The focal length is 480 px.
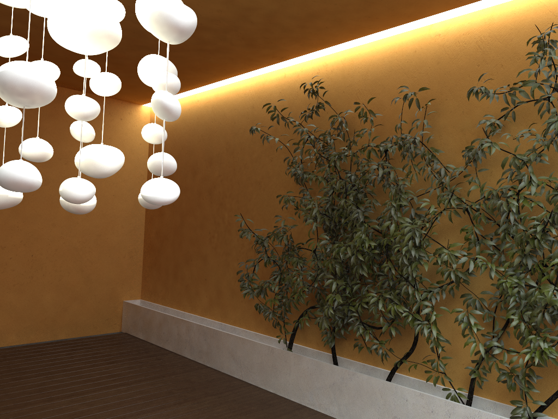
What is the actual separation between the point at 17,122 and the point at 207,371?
387 cm

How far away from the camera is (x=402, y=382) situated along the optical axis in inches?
140

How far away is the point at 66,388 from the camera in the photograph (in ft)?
13.5

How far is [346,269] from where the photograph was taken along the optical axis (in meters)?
3.85

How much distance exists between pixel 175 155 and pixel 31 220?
180 cm

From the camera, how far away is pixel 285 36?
3924 mm

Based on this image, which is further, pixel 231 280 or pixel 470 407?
pixel 231 280

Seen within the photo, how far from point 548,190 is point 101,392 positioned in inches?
144

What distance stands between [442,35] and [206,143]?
2.93 meters

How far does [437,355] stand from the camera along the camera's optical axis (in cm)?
324

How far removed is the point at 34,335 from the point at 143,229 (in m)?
1.80

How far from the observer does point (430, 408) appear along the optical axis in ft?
10.3

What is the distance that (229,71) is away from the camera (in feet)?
16.1

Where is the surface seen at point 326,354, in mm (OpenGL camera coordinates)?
(404, -1227, -4098)

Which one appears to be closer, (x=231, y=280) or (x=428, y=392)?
(x=428, y=392)

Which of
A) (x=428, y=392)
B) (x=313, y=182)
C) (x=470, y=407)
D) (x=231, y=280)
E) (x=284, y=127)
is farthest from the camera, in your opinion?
(x=231, y=280)

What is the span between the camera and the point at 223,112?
5377 millimetres

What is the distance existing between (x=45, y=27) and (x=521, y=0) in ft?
11.7

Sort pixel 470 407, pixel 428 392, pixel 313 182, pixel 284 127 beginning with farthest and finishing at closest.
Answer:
pixel 284 127, pixel 313 182, pixel 428 392, pixel 470 407

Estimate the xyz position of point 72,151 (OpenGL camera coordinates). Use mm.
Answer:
(-2497, 696, -5850)

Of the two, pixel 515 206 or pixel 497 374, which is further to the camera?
pixel 497 374

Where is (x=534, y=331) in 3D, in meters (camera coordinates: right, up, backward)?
(1.56, -0.75, -2.96)

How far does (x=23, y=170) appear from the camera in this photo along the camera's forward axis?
0.88 metres
